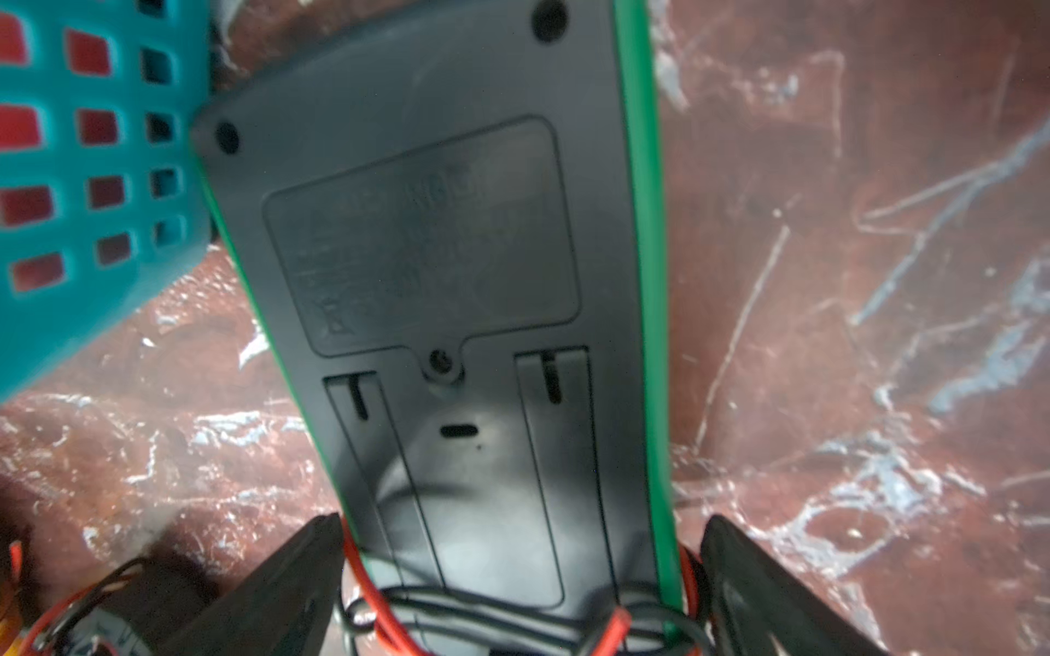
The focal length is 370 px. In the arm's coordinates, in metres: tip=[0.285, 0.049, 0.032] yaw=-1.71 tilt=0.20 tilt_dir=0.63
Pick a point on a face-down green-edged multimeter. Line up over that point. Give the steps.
Face-down green-edged multimeter: pixel (446, 406)
Where the gripper would land: (517, 533)
Offset right in the picture ≈ -0.016 m
Offset up in the picture ≈ 0.035 m
Picture right, in the arm's axes = (cos(yaw), sin(yaw)) = (cos(-1.71), sin(-1.71)) = (-0.139, -0.990)
Picture up, in the arm's axes = (-sin(yaw), cos(yaw)) = (0.990, -0.139)
Move = offset right * picture right + offset up * picture up = -0.016 * (-0.139, -0.990) + 0.035 * (0.990, -0.139) = (0.037, 0.011) m
Goal = tip + move = (0.285, 0.049) + (0.037, 0.011) = (0.322, 0.060) m
Length of the move = sqrt(0.037^2 + 0.011^2) = 0.039 m
Already lined up (within 0.02 m)? 0.039 >= 0.02, so no
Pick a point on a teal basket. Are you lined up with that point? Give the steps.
Teal basket: pixel (104, 64)
Where the gripper would land: (517, 533)
Offset right in the picture ≈ -0.071 m
Offset up in the picture ≈ 0.097 m
Picture right, in the arm's axes = (cos(yaw), sin(yaw)) = (cos(-1.71), sin(-1.71)) = (-0.139, -0.990)
Picture up, in the arm's axes = (-sin(yaw), cos(yaw)) = (0.990, -0.139)
Move = offset right * picture right + offset up * picture up = -0.071 * (-0.139, -0.990) + 0.097 * (0.990, -0.139) = (0.106, 0.057) m
Goal = tip + move = (0.285, 0.049) + (0.106, 0.057) = (0.391, 0.106) m
Length of the move = sqrt(0.106^2 + 0.057^2) = 0.120 m
Lined up (within 0.02 m)? 0.120 >= 0.02, so no
